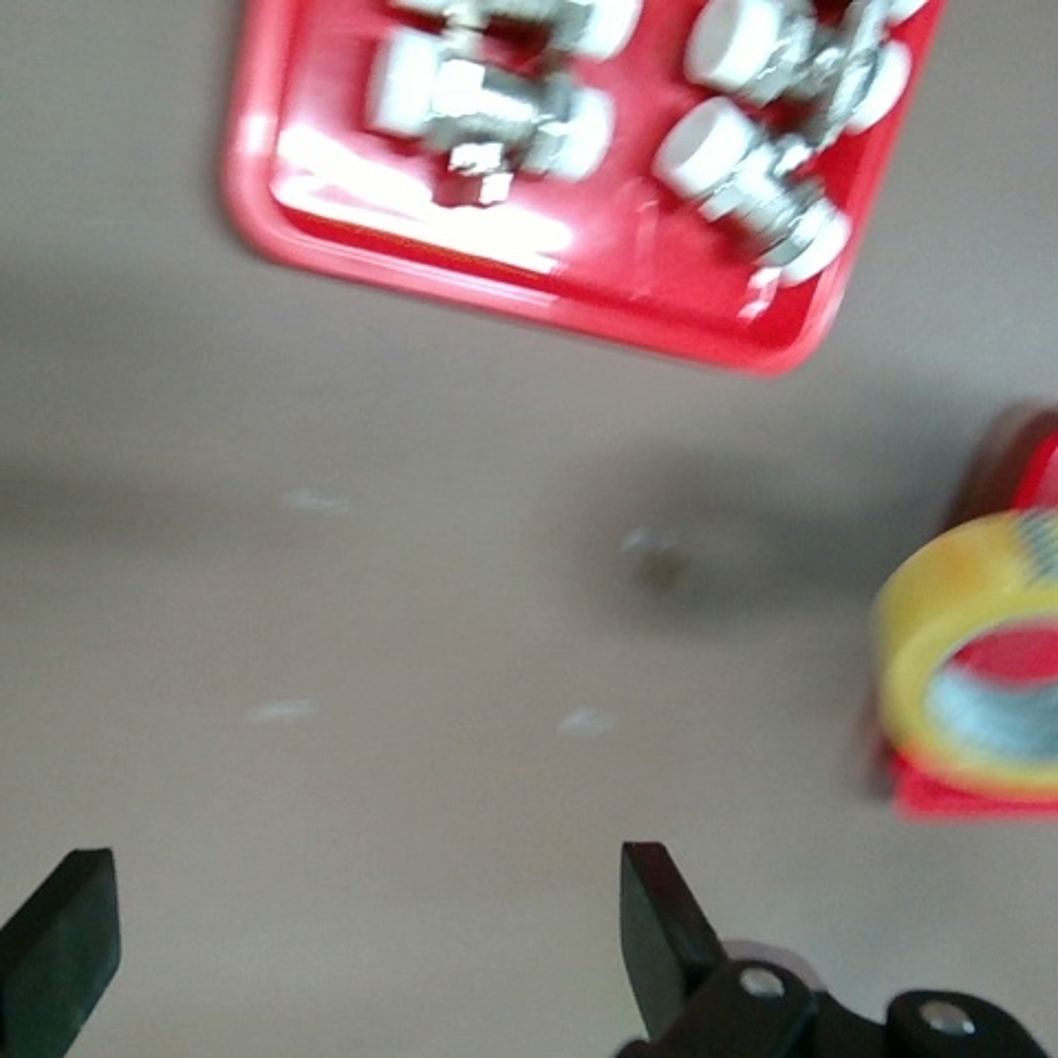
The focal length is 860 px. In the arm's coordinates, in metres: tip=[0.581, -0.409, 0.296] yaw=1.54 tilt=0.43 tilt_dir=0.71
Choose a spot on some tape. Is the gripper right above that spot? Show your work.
Tape: at (1026, 567)
Where the gripper would land: (226, 439)
Error right in the image ≈ 0.320 m
Error up in the image ≈ -0.039 m
Image right, in the arm's axes = (cos(yaw), sin(yaw)) = (cos(1.54), sin(1.54)) = (0.031, 1.000)
Image up, in the arm's axes = (-sin(yaw), cos(yaw)) = (-1.000, 0.031)
Move = error right * image right + error up * image up = 0.320 * (0.031, 1.000) + (-0.039) * (-1.000, 0.031) = (0.049, 0.319) m
New position = tip + move = (0.581, -0.409) + (0.049, 0.319) = (0.630, -0.090) m
Length of the move = sqrt(0.049^2 + 0.319^2) = 0.323 m
Lined up (within 0.02 m)? 0.323 >= 0.02, so no
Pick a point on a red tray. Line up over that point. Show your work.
Red tray: at (609, 258)
Where the gripper would land: (226, 439)
Error right in the image ≈ 0.208 m
Error up in the image ≈ 0.078 m
Image right, in the arm's axes = (cos(yaw), sin(yaw)) = (cos(1.54), sin(1.54)) = (0.031, 1.000)
Image up, in the arm's axes = (-sin(yaw), cos(yaw)) = (-1.000, 0.031)
Move = error right * image right + error up * image up = 0.208 * (0.031, 1.000) + 0.078 * (-1.000, 0.031) = (-0.072, 0.210) m
New position = tip + move = (0.581, -0.409) + (-0.072, 0.210) = (0.509, -0.199) m
Length of the move = sqrt((-0.072)^2 + 0.210^2) = 0.222 m
Lined up before moving (within 0.02 m)? 0.222 >= 0.02, so no
